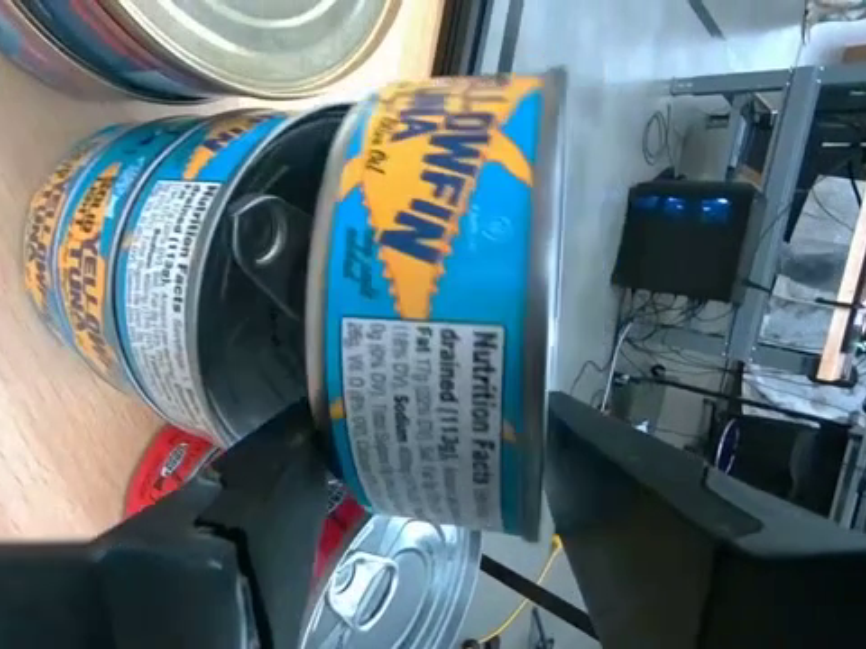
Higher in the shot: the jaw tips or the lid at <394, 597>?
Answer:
The jaw tips
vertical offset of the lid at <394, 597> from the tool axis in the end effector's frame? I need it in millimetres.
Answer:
Down: 79 millimetres
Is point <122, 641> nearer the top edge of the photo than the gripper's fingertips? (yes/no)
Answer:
No
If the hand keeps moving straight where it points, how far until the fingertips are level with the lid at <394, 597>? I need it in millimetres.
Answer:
35 millimetres
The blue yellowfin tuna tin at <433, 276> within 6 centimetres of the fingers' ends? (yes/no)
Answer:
Yes
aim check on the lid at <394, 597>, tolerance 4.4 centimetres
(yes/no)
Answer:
No
